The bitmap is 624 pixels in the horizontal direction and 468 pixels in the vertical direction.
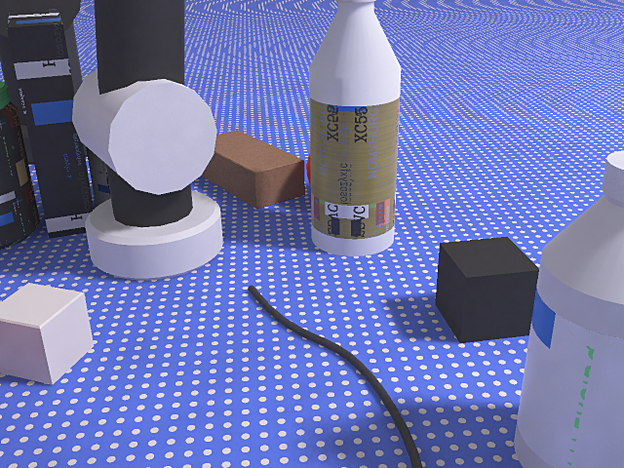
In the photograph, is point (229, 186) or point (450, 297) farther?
point (229, 186)

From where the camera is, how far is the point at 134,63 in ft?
1.511

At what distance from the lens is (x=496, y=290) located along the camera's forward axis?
0.418m

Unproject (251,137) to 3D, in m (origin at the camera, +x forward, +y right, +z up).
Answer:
(0.697, -0.062, 0.097)

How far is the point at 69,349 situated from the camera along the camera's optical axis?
40.9cm

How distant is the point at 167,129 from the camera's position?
0.472 meters

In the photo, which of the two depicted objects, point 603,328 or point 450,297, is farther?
point 450,297

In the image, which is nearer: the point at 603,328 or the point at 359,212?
the point at 603,328

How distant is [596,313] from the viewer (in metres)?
0.276

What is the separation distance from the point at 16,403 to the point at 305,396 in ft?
0.532

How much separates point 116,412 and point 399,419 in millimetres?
154

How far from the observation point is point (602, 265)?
0.902ft

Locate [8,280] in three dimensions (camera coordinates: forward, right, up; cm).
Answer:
(51.2, -22.6, -3.4)

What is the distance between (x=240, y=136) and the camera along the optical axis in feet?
2.297

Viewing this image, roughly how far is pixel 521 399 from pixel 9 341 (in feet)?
0.926

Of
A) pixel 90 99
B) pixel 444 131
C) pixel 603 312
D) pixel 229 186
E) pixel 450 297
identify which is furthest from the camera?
pixel 444 131

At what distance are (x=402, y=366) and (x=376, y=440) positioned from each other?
6.6 cm

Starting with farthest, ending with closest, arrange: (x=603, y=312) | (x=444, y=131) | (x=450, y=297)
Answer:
(x=444, y=131)
(x=450, y=297)
(x=603, y=312)

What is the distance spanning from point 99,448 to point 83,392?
0.050m

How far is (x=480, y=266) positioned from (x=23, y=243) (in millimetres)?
371

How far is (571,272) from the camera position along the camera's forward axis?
28.3 centimetres

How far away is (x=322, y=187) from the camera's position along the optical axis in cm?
52.5

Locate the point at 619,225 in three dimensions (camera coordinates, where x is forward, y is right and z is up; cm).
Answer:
(27.5, 12.3, 0.3)
